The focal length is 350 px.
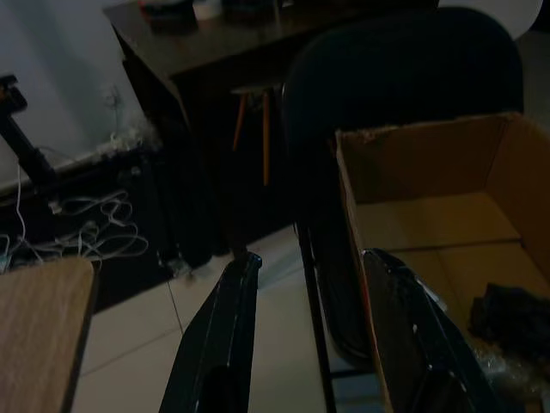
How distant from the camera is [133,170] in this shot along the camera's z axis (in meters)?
1.505

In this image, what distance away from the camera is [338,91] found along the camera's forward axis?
0.584m

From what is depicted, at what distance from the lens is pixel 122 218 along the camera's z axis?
1352 millimetres

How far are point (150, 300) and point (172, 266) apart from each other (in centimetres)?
12.5

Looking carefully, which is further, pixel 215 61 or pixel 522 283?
pixel 215 61

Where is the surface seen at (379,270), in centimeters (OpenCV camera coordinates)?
(2.7, 1.7, 9.5)

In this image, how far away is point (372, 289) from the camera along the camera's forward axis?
0.332 ft

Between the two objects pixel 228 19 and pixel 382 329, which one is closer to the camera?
pixel 382 329

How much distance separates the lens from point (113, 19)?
109.5 cm

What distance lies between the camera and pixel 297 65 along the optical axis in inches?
22.56

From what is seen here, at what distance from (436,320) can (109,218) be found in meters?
1.460

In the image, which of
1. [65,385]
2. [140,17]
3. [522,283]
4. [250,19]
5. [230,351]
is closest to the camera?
[230,351]

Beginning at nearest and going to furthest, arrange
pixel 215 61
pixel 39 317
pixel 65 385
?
pixel 65 385 < pixel 39 317 < pixel 215 61

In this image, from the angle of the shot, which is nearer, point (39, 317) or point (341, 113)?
point (39, 317)

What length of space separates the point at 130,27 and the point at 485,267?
40.02 inches

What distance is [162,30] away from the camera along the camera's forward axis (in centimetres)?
88.0

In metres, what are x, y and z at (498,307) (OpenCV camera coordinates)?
(0.280, 0.130, 0.451)

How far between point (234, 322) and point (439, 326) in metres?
0.043

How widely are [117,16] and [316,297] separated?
1064mm

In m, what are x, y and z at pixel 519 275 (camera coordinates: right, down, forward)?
(0.366, 0.107, 0.537)

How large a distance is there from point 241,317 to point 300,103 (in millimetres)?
544

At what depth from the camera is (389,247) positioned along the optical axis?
61.0 centimetres

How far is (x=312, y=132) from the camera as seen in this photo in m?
0.598
